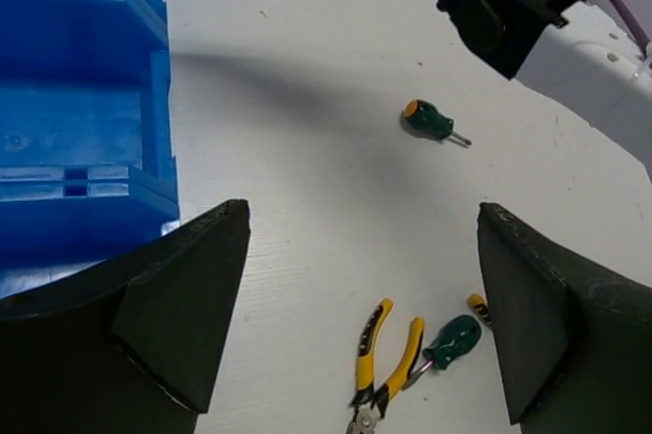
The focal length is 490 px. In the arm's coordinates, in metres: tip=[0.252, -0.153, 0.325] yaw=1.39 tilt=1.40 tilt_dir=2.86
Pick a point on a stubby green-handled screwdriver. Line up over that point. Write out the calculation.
Stubby green-handled screwdriver: pixel (459, 335)
Spot straight below the gripper: (185, 338)
Offset right in the image ≈ 0.245 m
Offset up in the image ≈ 0.016 m
Image right, in the arm's axes = (cos(yaw), sin(yaw)) = (cos(1.39), sin(1.39)) = (0.180, 0.984)
Image up, in the arm's axes = (-sin(yaw), cos(yaw)) = (-0.984, 0.180)
Move = offset right × image right + offset up × image up = 0.245 × (0.180, 0.984) + 0.016 × (-0.984, 0.180) = (0.028, 0.244) m
Target = tip + move = (0.252, -0.153) + (0.028, 0.244) = (0.280, 0.091) m
Distance to move = √(0.028² + 0.244²) = 0.246 m
Lined up already (within 0.02 m)? 0.246 ≥ 0.02, so no
